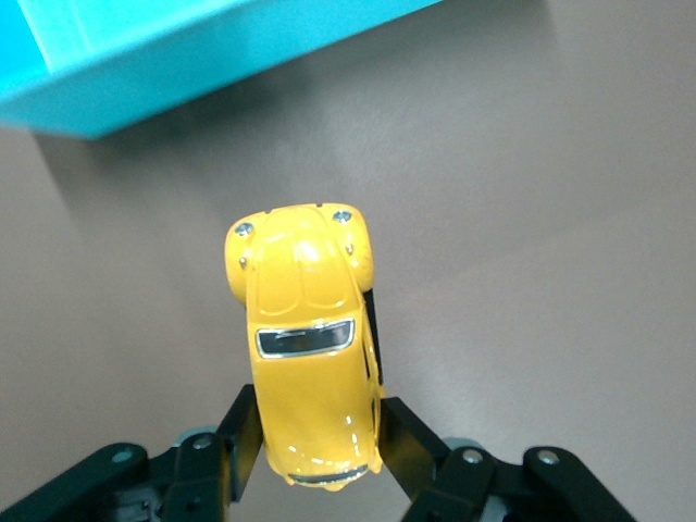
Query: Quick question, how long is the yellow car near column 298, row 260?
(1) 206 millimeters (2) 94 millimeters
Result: 2
